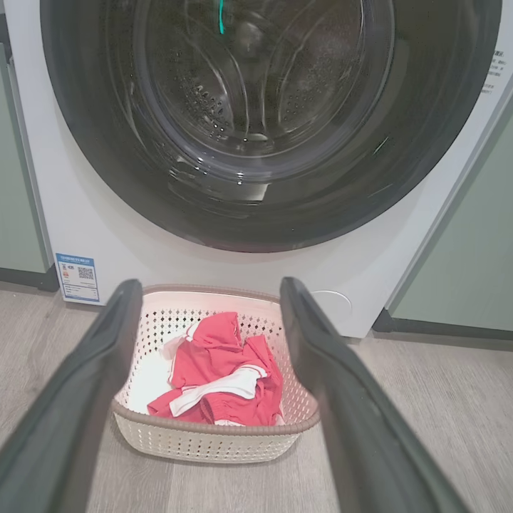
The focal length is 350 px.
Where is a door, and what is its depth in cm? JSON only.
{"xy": [449, 107], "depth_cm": 40.3}
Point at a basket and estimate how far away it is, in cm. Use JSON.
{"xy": [207, 445], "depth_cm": 45.8}
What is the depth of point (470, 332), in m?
0.73
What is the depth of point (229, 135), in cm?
51.0
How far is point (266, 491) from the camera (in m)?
0.51
